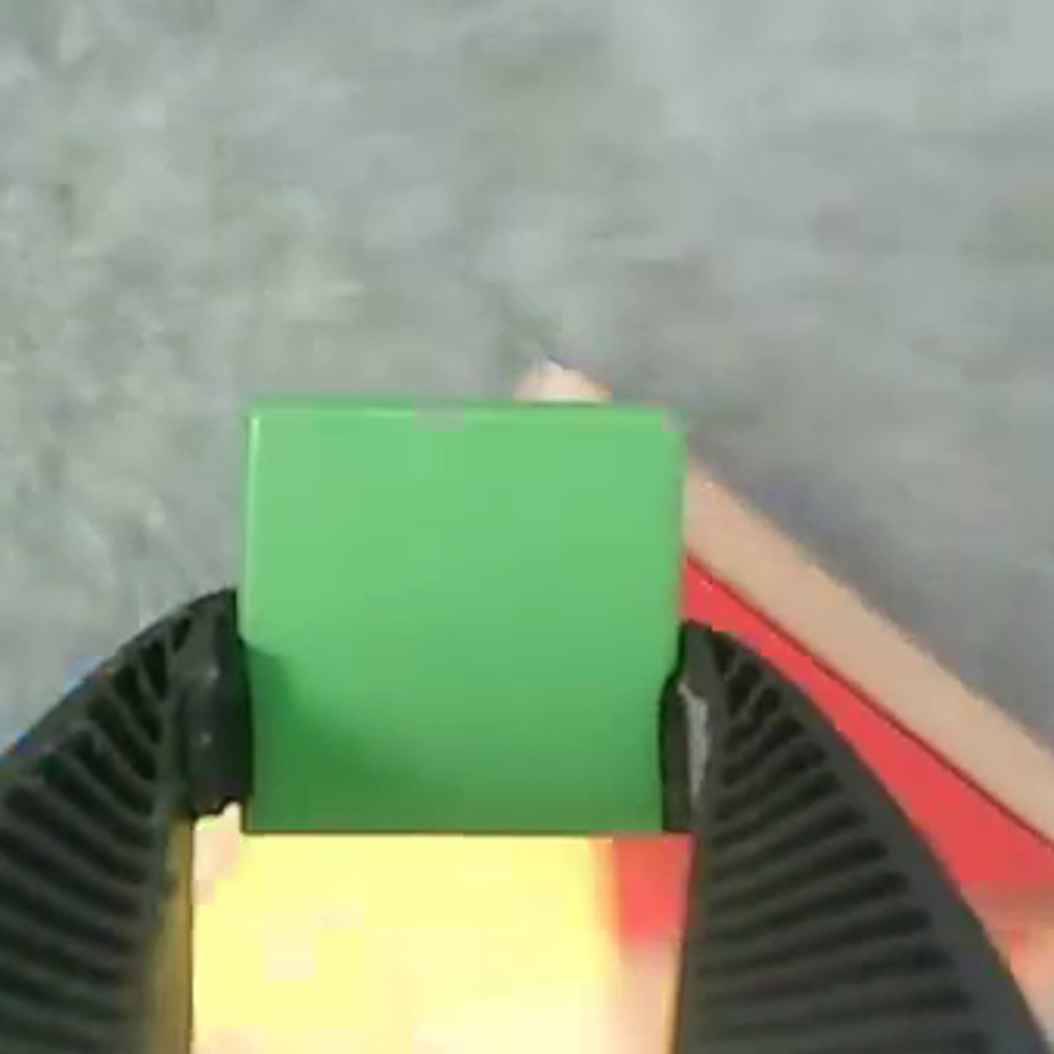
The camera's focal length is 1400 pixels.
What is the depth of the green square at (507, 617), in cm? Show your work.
Physical size ≈ 3.8 cm
Opposite edges: (240, 617), (676, 617)
Size in the image = 676 − 240 = 436 px
Depth = focal length × physical size ÷ size in the image = 1400 × 3.8 ÷ 436 = 12.2 cm
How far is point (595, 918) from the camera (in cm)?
20.4
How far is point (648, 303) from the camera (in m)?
0.211
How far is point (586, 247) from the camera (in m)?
0.210
